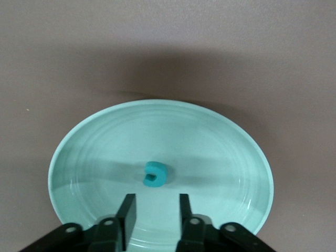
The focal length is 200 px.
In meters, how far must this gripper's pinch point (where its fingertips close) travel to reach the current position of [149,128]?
0.063

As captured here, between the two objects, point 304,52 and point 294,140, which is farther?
point 294,140

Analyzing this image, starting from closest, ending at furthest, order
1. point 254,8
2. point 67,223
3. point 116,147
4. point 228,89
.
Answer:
point 67,223
point 254,8
point 228,89
point 116,147

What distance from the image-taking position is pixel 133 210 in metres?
0.154

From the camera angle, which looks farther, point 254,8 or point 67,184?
point 67,184

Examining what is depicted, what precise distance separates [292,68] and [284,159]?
0.083 m

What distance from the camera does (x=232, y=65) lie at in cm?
15.3

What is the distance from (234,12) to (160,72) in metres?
0.065

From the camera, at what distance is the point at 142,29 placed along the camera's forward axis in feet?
0.473

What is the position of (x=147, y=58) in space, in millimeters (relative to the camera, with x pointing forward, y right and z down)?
(152, -16, -53)

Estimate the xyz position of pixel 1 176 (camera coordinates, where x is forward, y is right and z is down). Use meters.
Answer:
(0.207, -0.173, 0.050)

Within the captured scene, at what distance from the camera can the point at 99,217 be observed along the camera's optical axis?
214 millimetres

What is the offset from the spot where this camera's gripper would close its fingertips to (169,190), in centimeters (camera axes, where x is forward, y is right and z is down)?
(3.9, 1.0, 0.0)

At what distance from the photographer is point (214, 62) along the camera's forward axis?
0.153m

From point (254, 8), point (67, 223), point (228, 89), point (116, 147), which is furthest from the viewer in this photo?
point (116, 147)

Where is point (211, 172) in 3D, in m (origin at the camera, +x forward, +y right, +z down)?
(0.191, 0.039, 0.042)

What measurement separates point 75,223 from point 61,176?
3.10 inches

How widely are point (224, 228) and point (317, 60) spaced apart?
0.138 metres

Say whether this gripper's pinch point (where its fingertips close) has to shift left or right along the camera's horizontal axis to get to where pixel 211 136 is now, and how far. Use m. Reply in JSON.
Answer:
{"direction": "right", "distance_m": 0.046}

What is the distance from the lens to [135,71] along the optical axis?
15.7 centimetres

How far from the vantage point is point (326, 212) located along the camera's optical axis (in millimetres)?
216

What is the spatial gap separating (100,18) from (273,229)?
270 millimetres

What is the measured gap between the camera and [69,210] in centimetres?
19.5

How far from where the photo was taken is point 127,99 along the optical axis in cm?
16.8

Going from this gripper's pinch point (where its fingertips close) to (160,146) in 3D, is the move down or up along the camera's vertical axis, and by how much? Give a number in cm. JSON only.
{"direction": "up", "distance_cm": 4.6}

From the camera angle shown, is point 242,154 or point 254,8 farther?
point 242,154

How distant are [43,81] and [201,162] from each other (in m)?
0.150
